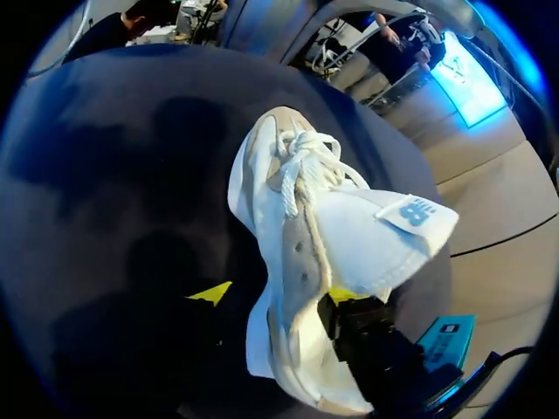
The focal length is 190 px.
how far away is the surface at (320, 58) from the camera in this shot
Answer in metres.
About 1.54 metres.

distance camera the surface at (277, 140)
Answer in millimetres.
About 122 millimetres.

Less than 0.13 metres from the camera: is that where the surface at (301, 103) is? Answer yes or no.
No.

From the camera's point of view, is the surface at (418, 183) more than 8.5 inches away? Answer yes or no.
Yes.

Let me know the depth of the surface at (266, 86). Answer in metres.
About 0.26 metres.

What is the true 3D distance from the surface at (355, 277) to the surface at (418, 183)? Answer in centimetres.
About 57 centimetres.

